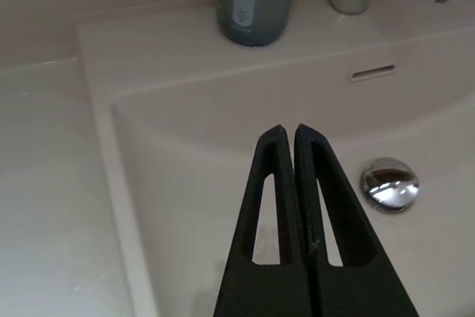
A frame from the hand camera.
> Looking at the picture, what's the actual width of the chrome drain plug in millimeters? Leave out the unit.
67
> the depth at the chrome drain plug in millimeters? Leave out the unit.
481
